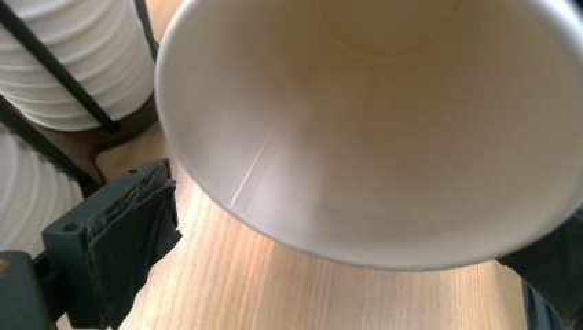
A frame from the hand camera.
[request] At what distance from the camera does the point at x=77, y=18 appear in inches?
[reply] 5.1
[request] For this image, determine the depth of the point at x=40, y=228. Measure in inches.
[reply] 5.2
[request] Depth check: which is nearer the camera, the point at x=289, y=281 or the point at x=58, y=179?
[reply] point at x=58, y=179
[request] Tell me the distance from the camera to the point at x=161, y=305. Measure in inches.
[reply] 6.6
